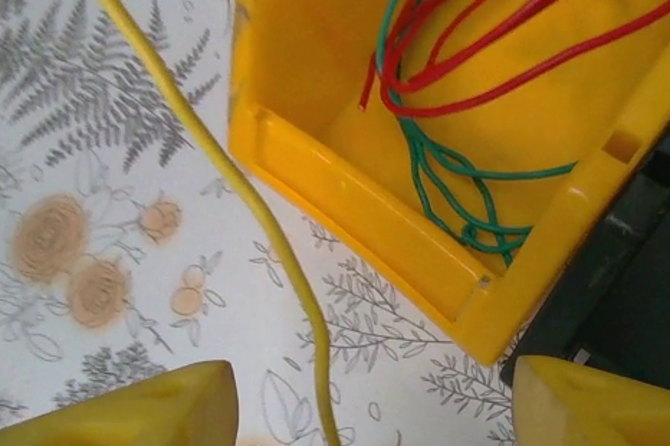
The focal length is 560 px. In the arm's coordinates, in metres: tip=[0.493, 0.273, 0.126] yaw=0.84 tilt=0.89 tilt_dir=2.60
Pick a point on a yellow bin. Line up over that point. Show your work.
Yellow bin: at (314, 0)
Where the gripper would land: (446, 407)
Error right in the picture ~ -0.027 m
Error up in the picture ~ 0.121 m
Picture right, in the arm's axes = (cos(yaw), sin(yaw)) = (cos(0.84), sin(0.84)) = (0.667, 0.745)
Picture up, in the arm's axes = (-sin(yaw), cos(yaw)) = (-0.745, 0.667)
Move = error right * picture right + error up * picture up = -0.027 * (0.667, 0.745) + 0.121 * (-0.745, 0.667) = (-0.108, 0.061) m
New position = tip + move = (0.493, 0.273) + (-0.108, 0.061) = (0.385, 0.334) m
Distance to move = sqrt((-0.108)**2 + 0.061**2) = 0.124 m
Lined up before the move (within 0.02 m)? 0.124 >= 0.02, so no
